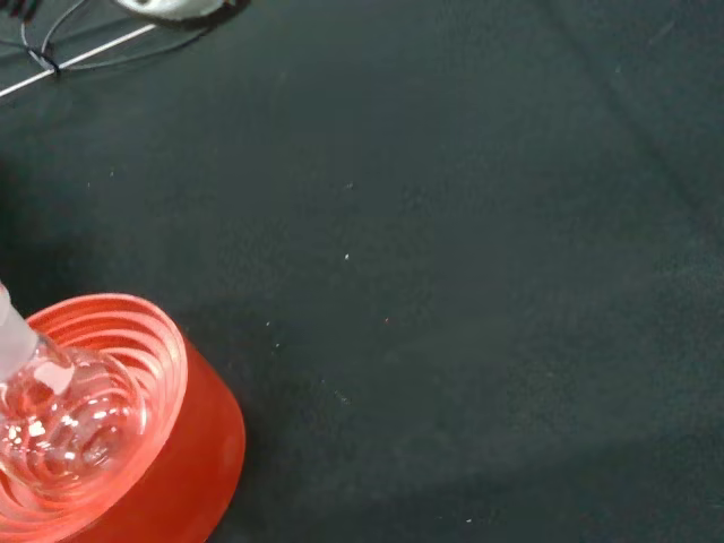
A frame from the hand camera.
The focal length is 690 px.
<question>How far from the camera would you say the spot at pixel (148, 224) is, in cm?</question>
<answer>35.6 cm</answer>
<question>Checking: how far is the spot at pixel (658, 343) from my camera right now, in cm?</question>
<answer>24.5 cm</answer>
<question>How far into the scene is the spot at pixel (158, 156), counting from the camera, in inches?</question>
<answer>15.4 in</answer>
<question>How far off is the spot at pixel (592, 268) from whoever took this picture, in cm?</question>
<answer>27.3 cm</answer>
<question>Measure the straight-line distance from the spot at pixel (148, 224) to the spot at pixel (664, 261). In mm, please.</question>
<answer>243 mm</answer>
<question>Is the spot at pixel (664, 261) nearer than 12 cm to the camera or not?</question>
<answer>No</answer>
